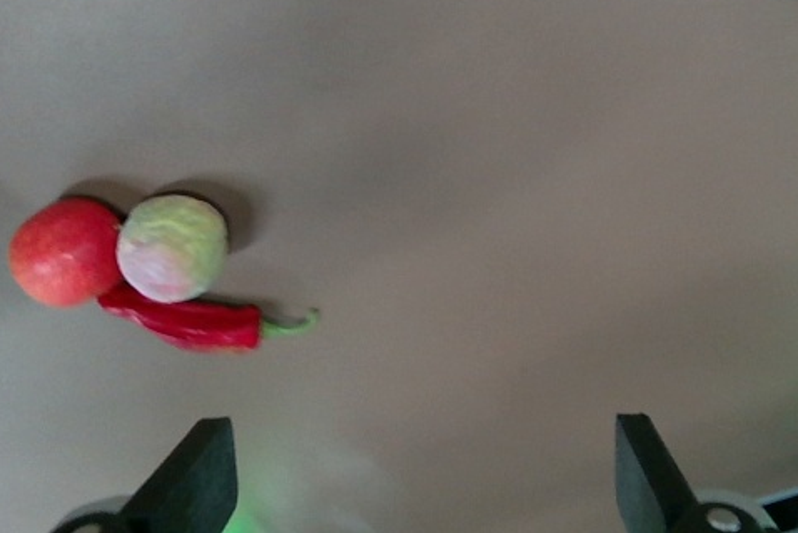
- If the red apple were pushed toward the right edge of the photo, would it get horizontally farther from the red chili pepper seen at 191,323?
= no
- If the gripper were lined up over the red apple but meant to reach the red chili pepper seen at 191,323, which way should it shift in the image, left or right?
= right
